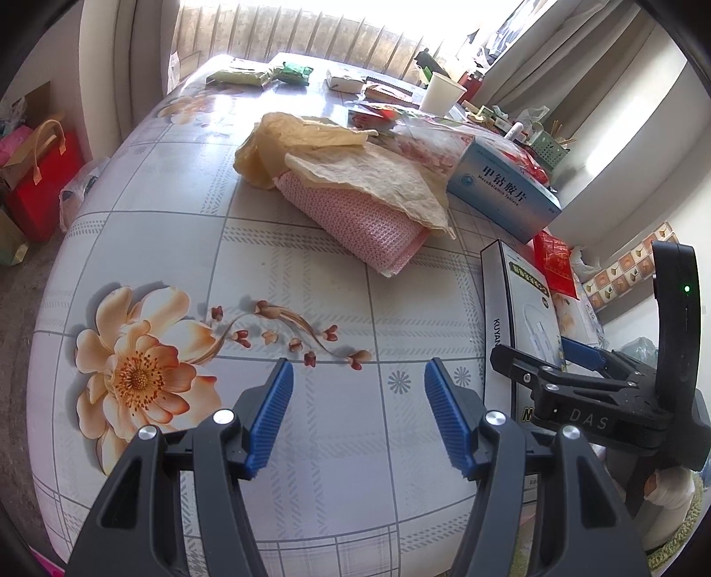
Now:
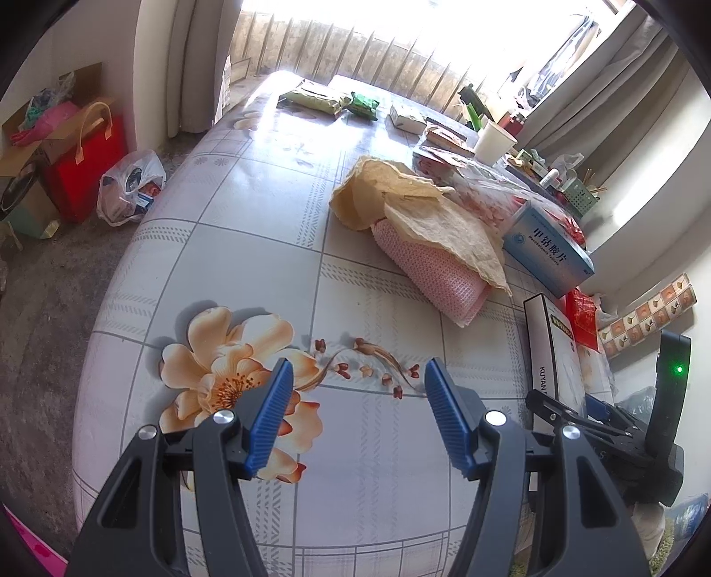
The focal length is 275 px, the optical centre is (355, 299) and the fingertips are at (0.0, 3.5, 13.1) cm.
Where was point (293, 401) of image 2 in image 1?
[189, 377]
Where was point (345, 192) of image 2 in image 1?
[249, 151]
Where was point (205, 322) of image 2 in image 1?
[109, 303]
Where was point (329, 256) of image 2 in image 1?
[233, 219]
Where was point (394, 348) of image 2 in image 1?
[305, 309]
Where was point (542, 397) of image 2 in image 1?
[511, 354]
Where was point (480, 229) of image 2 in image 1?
[412, 170]
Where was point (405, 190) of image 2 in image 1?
[320, 140]
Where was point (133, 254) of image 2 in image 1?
[60, 253]
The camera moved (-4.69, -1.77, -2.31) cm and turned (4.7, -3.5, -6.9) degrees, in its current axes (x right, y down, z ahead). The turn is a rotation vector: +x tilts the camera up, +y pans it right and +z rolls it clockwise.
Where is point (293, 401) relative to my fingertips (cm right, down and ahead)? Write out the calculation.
In image 1: (189, 377)
Lens distortion: too large to triangulate
Depth ≈ 14.0 cm
Right of the camera ≈ -3.4 cm
Down from the camera ≈ 5.6 cm
Offset = (right, down, depth) - fingertips = (-3.4, 5.6, 14.0) - (0.0, 3.5, 13.1) = (-3.4, 2.1, 0.9) cm
Between the fingers? no
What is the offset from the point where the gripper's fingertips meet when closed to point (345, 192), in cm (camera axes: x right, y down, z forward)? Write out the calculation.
In image 1: (249, 151)
Lens distortion: too large to triangulate
Depth ≈ 20.0 cm
Right of the camera ≈ -0.8 cm
Down from the camera ≈ -8.2 cm
Offset = (right, down, depth) - fingertips = (-0.8, -8.2, 20.0) - (0.0, 3.5, 13.1) = (-0.8, -11.7, 6.9) cm
Between the fingers? no
